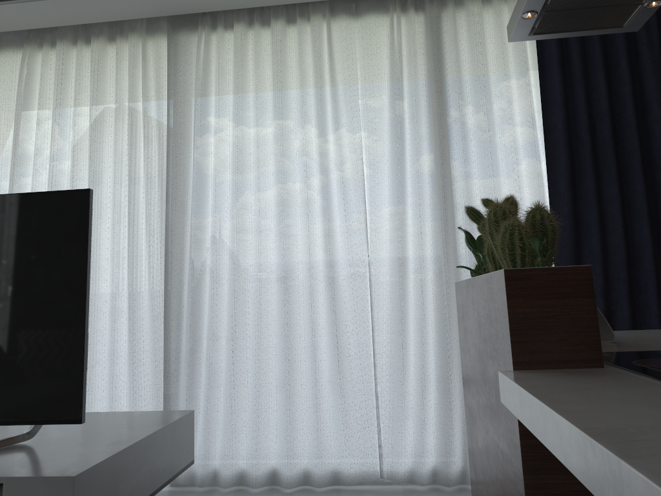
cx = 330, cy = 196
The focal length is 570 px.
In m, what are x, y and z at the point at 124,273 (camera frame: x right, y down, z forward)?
(-1.15, 0.42, 3.17)

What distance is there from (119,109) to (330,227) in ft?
4.68

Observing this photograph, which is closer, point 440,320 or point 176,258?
point 440,320

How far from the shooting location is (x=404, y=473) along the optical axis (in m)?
2.78

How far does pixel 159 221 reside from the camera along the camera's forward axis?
318cm

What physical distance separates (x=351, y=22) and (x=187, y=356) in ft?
6.65

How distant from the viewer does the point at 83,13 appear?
320 cm

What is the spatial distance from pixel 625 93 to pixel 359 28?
1443 mm

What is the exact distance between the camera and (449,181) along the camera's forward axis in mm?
2991

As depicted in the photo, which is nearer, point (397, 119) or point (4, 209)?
point (4, 209)

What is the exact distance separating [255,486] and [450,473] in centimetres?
95

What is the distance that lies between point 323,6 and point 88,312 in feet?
7.27

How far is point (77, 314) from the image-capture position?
5.66 feet

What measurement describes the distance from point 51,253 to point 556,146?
235cm

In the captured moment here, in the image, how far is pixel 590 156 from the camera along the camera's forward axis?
285cm

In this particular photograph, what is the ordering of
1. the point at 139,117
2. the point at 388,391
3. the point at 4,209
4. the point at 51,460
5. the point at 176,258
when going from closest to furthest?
the point at 51,460, the point at 4,209, the point at 388,391, the point at 176,258, the point at 139,117

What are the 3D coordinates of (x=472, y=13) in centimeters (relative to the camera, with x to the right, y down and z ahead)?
(78, -100, 311)

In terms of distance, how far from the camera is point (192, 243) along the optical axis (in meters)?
3.04

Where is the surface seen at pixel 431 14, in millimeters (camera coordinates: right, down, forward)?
(556, -1004, 3137)

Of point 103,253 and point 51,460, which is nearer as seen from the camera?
point 51,460

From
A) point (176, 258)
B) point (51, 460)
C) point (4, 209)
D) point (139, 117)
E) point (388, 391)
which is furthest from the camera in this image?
point (139, 117)

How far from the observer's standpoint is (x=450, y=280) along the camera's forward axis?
9.45 feet

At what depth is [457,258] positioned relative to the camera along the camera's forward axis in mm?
2946
